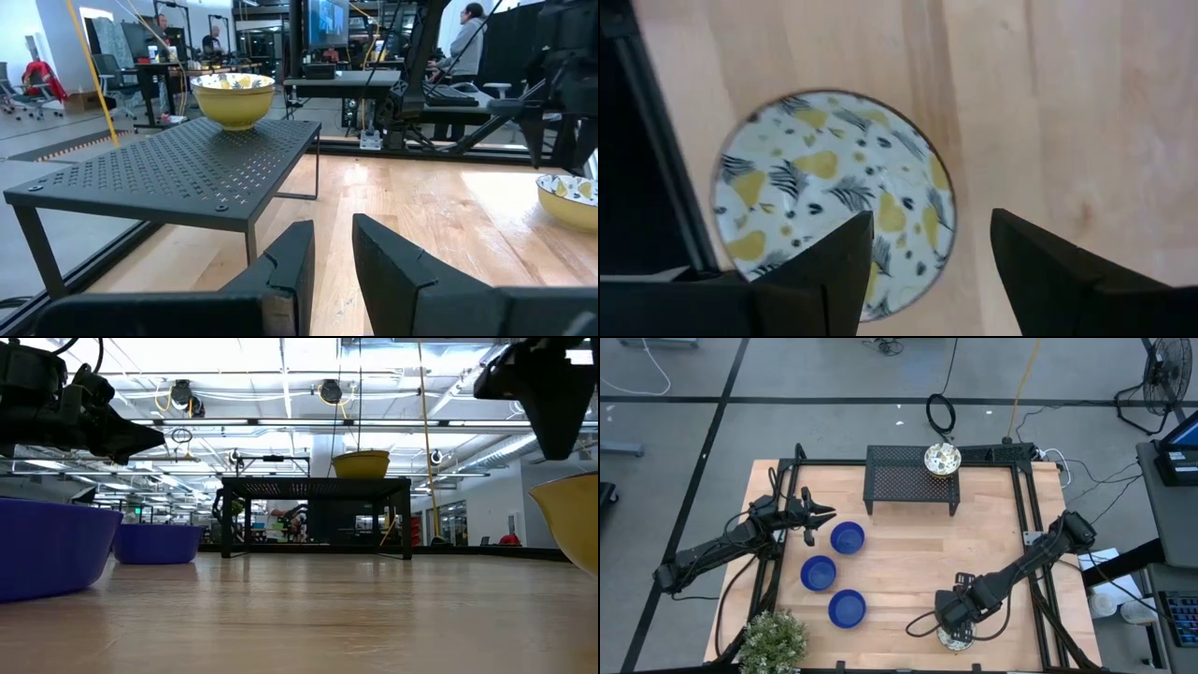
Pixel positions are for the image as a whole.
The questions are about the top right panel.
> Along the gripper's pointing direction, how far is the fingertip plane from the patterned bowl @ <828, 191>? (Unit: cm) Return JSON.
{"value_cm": 7.4}
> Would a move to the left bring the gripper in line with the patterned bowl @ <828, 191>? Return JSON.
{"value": true}
